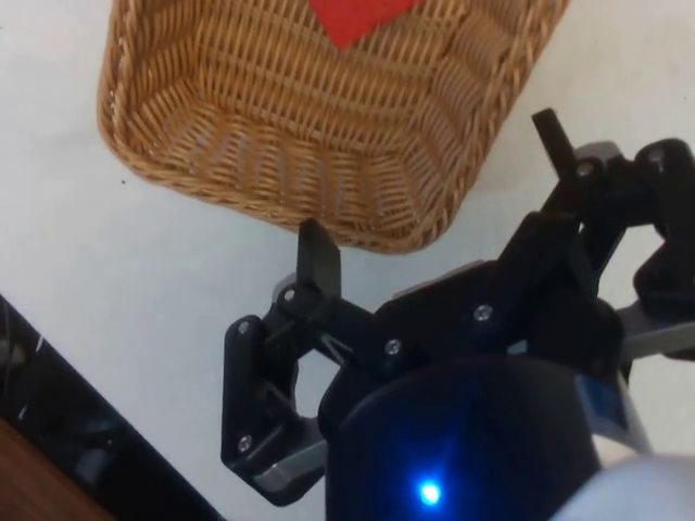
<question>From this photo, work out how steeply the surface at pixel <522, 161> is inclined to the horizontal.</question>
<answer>About 0 degrees.</answer>
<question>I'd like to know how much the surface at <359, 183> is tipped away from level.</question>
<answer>About 63 degrees.</answer>
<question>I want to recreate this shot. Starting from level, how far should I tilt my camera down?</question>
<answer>About 51 degrees.</answer>
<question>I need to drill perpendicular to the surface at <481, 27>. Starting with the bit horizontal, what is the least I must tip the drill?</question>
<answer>About 21 degrees.</answer>
